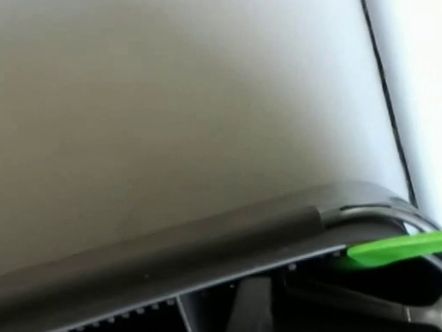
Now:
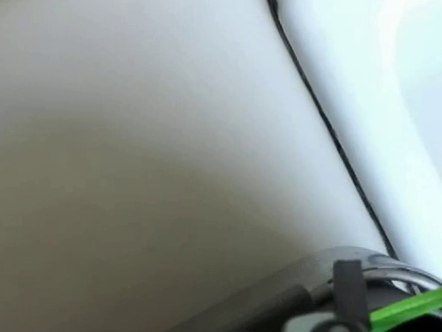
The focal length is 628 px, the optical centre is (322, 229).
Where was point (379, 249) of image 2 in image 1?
[401, 193]
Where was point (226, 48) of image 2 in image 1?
out of view
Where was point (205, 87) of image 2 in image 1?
[268, 1]
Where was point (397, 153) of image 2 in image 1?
[437, 105]
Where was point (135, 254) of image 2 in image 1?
[173, 147]
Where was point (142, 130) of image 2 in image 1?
[201, 31]
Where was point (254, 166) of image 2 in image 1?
[300, 88]
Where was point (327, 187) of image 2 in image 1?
[364, 123]
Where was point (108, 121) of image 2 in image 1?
[171, 16]
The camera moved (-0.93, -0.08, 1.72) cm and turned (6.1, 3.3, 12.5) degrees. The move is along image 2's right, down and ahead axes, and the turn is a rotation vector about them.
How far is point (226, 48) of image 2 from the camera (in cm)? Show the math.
Same point in image 1: out of view, so can't triangulate
Estimated depth ≈ 33.4 cm
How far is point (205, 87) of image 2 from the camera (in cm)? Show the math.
Same point in image 1: (268, 1)
Lens distortion: small
Without the rotation = (268, 1) rotated by (-6.1, -3.3, -12.5) degrees = (194, 92)
Shift in x = 194 - 205 = -11 px
Pixels from centre = 194 - 322 = -128 px
Depth = (focal length × move right - pixels from centre × move ahead) / shift = (628 × (-0.93) - (-128) × 1.72) / (-11) = (-584.04 - (-220.16)) / (-11) = -363.88 / (-11) = 33.1 cm
